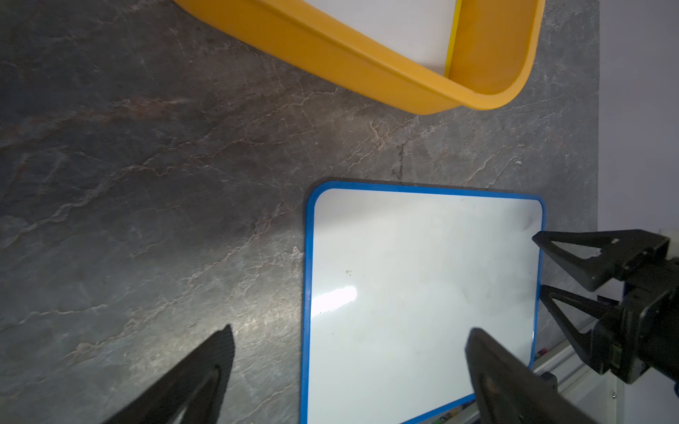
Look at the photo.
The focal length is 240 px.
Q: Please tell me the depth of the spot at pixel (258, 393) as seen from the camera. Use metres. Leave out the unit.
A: 0.171
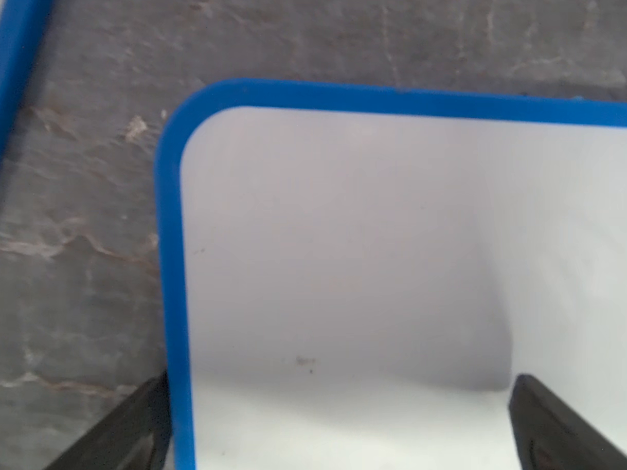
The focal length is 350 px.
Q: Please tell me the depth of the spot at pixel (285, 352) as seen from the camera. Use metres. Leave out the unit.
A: 0.100
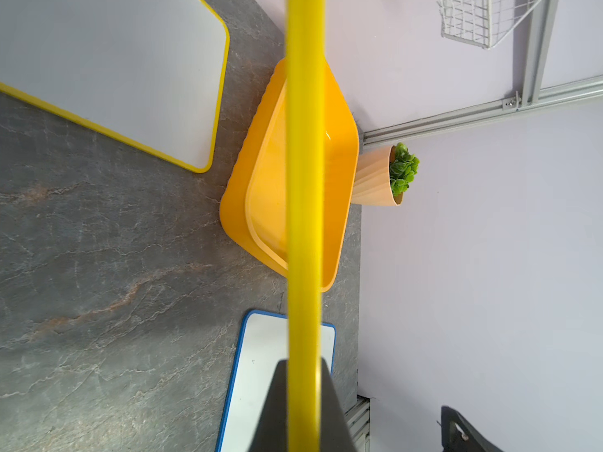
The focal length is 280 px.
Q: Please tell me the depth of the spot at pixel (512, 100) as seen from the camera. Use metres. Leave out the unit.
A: 0.675
